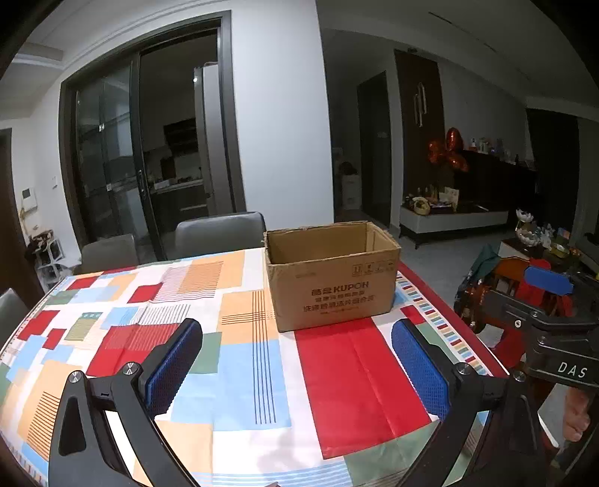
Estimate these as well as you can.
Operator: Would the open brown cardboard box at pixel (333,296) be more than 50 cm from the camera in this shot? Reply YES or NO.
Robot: NO.
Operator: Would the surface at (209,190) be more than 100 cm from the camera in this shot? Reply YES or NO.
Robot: YES.
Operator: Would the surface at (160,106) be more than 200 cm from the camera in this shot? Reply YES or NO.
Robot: YES.
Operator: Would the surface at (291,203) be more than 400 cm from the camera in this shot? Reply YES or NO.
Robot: NO.
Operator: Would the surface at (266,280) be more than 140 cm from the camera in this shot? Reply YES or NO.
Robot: NO.
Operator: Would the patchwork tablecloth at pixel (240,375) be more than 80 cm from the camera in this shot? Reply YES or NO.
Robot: NO.
